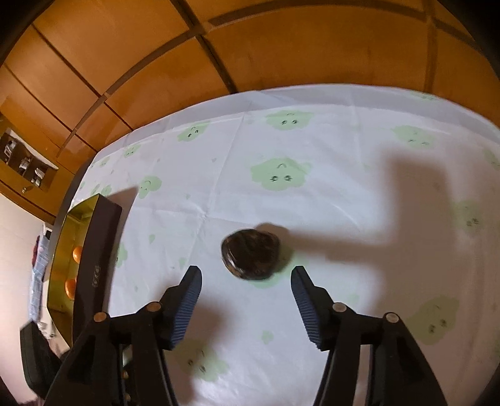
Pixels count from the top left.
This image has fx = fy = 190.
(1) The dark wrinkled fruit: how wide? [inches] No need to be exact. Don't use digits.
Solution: Two inches.
